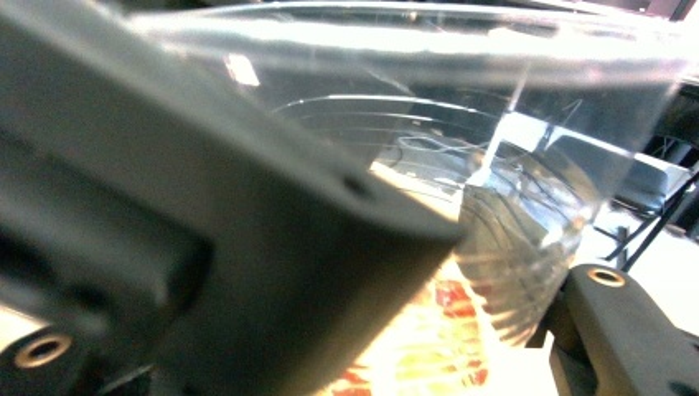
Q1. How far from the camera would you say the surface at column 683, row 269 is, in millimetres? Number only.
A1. 1539

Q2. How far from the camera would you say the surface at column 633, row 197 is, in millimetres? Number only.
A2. 1100

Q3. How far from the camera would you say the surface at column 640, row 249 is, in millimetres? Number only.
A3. 1157

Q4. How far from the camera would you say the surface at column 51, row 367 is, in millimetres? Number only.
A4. 61

